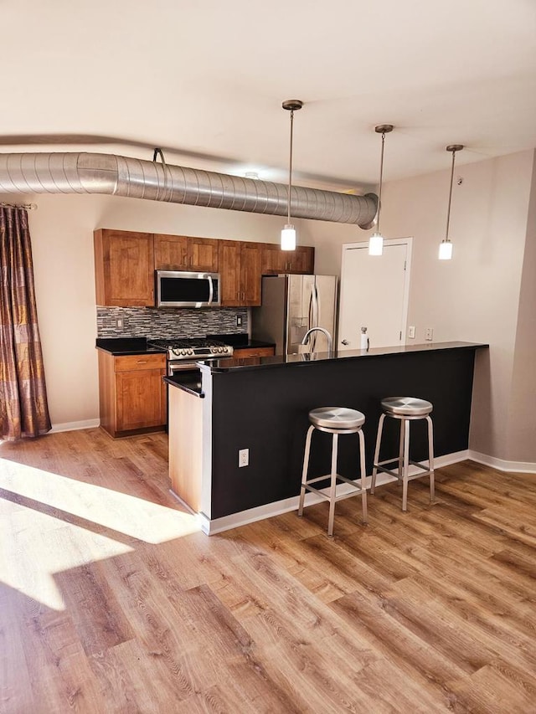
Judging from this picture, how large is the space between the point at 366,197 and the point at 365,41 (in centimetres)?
286

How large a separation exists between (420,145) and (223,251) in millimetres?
2499

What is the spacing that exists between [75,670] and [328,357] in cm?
226

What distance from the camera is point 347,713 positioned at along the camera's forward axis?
1.74 meters

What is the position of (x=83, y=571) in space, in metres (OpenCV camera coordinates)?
(-1.01, 1.17, 2.59)

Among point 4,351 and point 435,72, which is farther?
point 4,351

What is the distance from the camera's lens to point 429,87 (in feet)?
8.63

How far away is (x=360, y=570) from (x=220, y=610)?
82 centimetres

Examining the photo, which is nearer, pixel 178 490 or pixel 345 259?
pixel 178 490

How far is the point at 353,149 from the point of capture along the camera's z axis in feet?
12.5

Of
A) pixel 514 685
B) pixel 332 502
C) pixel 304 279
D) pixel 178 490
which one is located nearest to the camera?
pixel 514 685

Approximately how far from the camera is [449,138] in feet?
11.5

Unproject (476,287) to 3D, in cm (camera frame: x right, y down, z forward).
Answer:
(184, -61, 419)

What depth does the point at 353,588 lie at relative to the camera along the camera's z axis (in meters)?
2.48

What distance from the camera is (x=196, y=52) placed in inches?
89.0

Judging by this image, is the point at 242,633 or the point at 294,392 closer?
the point at 242,633

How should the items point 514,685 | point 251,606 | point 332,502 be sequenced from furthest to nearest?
point 332,502, point 251,606, point 514,685

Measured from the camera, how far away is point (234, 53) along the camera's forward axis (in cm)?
227

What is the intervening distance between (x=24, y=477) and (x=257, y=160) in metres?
3.30

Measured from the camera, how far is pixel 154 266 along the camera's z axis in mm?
4984

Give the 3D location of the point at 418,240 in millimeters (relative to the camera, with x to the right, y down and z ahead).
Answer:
(1463, -1133, 4621)

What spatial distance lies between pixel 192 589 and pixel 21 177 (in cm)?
300

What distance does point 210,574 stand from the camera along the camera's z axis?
257 centimetres
